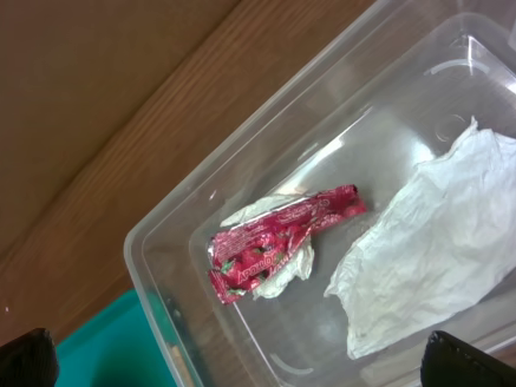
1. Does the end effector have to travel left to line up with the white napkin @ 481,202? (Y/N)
N
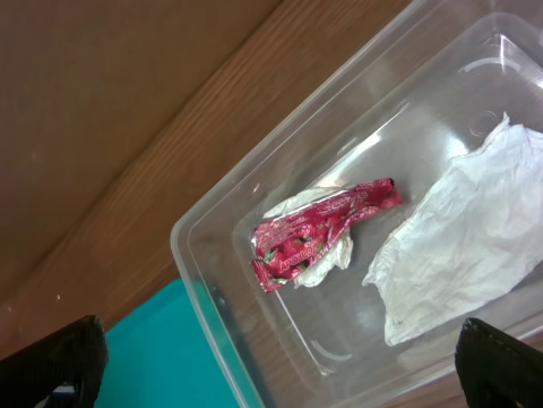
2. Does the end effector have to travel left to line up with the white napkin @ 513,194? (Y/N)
N
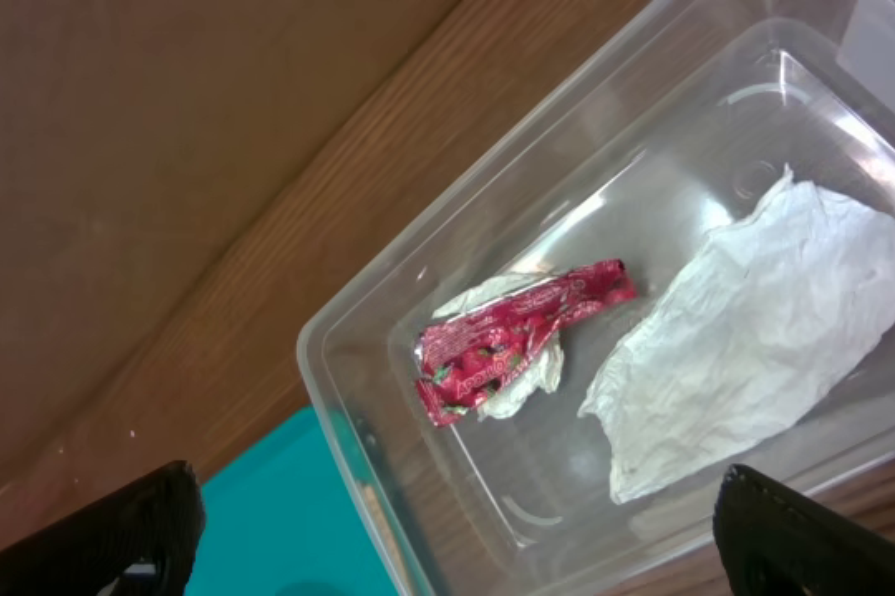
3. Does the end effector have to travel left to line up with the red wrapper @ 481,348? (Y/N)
N
